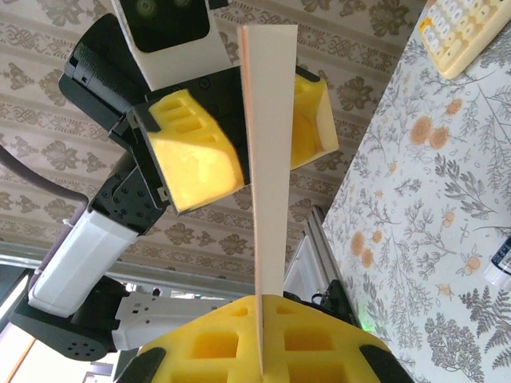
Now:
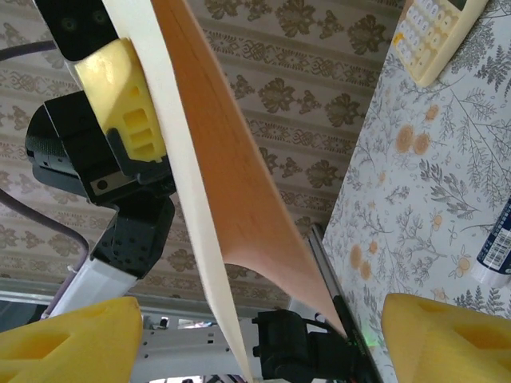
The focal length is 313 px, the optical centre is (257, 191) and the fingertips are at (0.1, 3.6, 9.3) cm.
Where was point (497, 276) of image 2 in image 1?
[509, 279]
